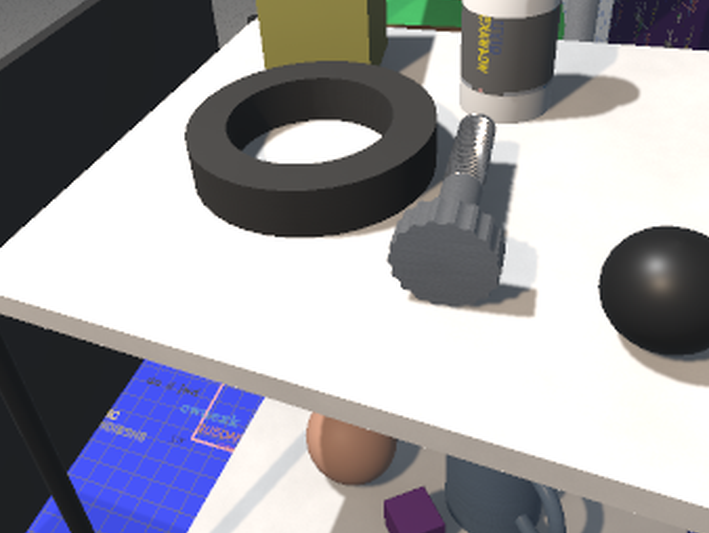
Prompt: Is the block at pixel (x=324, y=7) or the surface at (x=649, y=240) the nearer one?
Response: The surface at (x=649, y=240).

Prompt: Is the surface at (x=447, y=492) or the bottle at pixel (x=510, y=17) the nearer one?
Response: The bottle at pixel (x=510, y=17).

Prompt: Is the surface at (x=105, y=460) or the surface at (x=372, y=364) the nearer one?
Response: The surface at (x=372, y=364).

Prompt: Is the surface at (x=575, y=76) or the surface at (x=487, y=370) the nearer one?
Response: The surface at (x=487, y=370).

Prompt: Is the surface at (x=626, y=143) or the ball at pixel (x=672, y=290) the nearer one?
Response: The ball at pixel (x=672, y=290).

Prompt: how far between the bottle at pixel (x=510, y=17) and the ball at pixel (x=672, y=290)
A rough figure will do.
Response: 15 centimeters.

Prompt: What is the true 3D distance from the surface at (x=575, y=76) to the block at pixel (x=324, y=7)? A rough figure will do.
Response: 14 centimeters.

